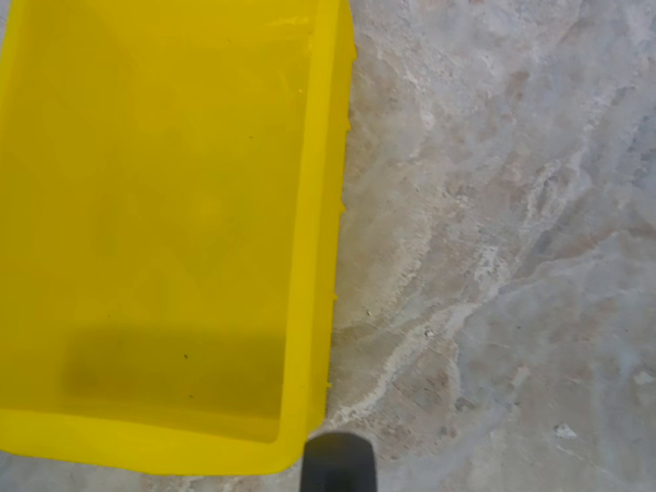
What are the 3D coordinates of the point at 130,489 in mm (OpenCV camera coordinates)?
(-110, 127, 238)

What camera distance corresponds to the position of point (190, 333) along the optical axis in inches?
9.92

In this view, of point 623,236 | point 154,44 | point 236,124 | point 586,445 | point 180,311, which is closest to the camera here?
point 586,445

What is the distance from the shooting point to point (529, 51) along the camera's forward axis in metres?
0.256

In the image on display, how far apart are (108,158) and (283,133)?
0.119 m

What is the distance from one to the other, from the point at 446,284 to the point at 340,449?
158mm

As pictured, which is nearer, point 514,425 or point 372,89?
point 514,425

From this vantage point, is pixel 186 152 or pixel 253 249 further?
pixel 186 152

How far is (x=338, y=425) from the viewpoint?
0.222 m

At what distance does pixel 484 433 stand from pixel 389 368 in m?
0.055

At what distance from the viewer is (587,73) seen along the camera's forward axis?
0.245 meters

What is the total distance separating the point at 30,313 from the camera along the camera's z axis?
9.52 inches

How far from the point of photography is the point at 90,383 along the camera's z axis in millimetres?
259

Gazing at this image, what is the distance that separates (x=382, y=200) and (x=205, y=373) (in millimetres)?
134

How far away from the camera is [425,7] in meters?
0.279

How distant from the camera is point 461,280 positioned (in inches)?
9.02

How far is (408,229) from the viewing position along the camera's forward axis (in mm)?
243

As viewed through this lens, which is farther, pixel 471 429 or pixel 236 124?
pixel 236 124

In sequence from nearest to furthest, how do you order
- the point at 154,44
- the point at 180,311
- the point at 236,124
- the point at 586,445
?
the point at 586,445
the point at 180,311
the point at 236,124
the point at 154,44

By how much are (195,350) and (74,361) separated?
3.09 inches

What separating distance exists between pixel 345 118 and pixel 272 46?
0.295 feet

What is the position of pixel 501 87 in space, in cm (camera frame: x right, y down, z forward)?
(9.7, -8.2, 25.4)

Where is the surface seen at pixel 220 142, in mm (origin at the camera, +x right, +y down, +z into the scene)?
(-66, -58, 283)
